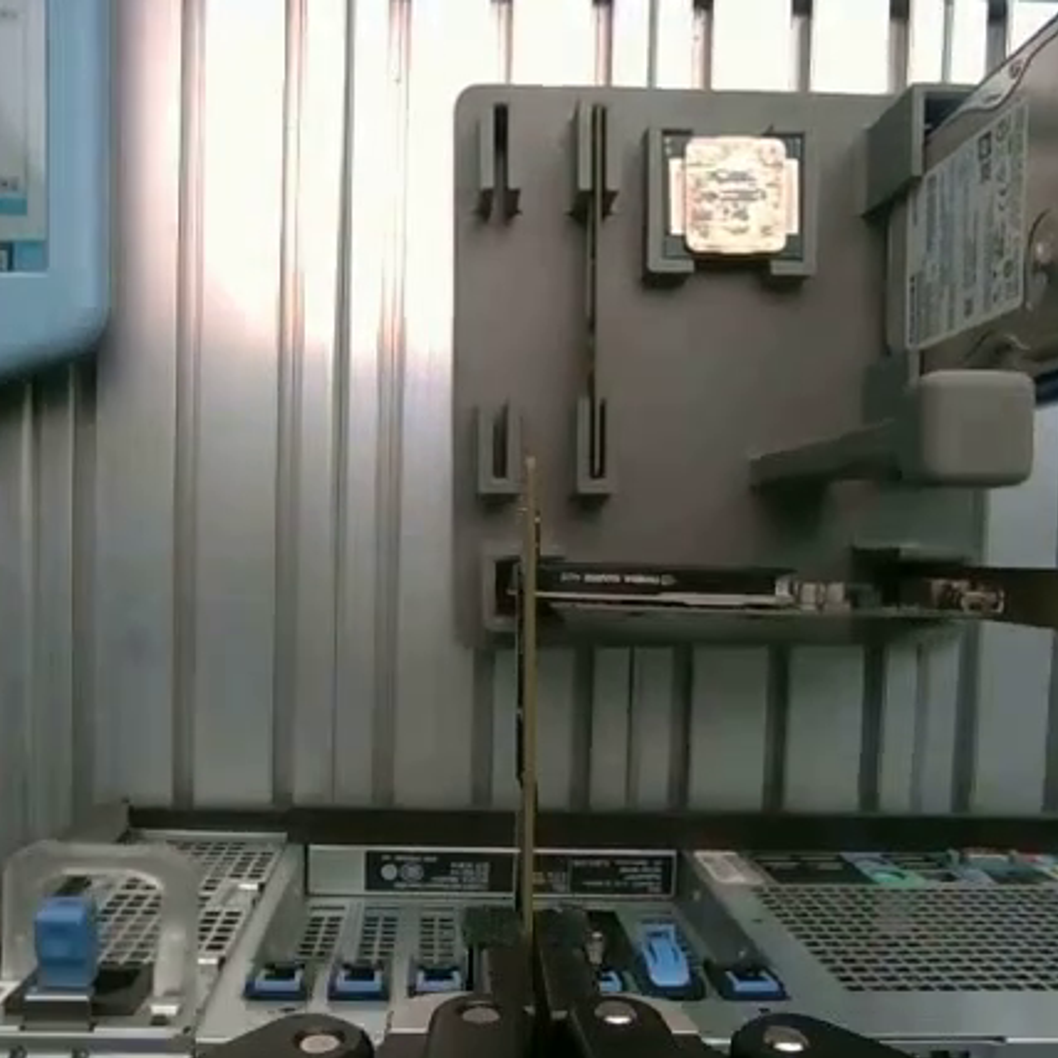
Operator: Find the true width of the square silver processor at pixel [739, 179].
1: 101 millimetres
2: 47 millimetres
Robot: 2: 47 millimetres
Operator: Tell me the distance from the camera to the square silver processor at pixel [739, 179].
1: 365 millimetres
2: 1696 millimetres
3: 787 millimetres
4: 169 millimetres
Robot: 1: 365 millimetres
